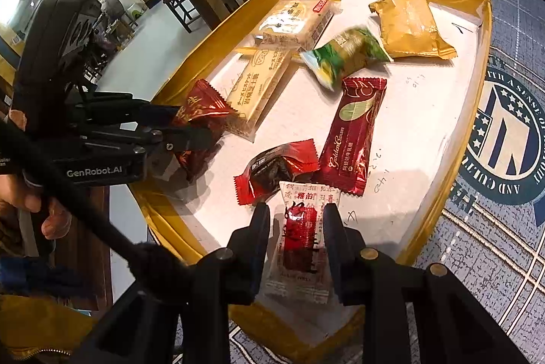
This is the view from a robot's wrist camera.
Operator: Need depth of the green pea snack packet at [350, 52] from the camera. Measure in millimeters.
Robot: around 158mm
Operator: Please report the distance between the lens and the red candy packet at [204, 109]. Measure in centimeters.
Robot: around 16.8cm
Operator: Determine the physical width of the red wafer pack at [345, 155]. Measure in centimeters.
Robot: around 2.8cm
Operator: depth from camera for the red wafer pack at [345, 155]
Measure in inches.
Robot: around 5.6in
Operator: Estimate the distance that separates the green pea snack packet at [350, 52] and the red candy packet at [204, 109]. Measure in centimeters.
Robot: around 11.7cm
